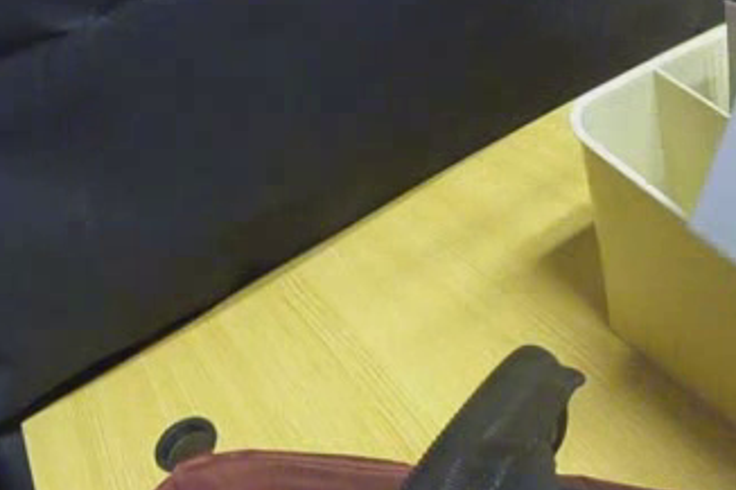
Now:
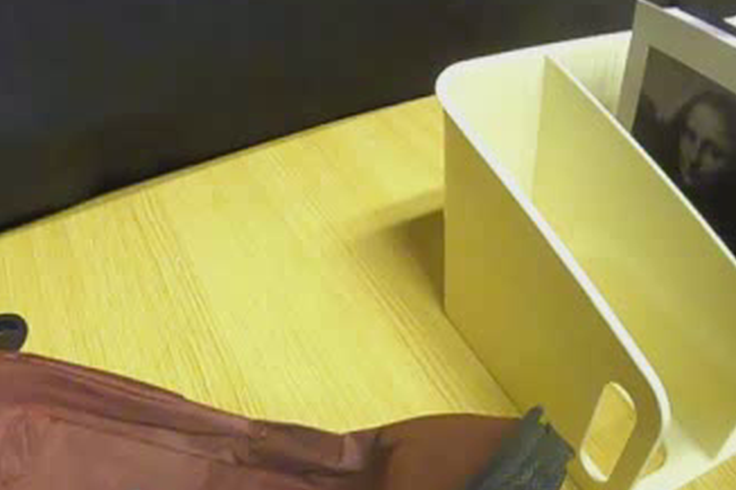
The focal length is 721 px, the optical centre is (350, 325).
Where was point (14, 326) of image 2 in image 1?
[201, 427]
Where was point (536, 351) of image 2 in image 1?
[721, 351]
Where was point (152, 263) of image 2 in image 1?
[323, 340]
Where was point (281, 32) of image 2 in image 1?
[385, 96]
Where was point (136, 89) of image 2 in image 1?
[264, 176]
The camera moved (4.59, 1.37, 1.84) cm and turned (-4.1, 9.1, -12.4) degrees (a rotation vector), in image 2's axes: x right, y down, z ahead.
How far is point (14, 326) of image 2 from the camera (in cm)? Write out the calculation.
In image 1: (201, 427)
Lens distortion: too large to triangulate
Depth by eye ~ 52.1 cm
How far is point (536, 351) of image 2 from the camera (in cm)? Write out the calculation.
In image 1: (721, 351)
Lens distortion: too large to triangulate
Depth by eye ~ 38.6 cm
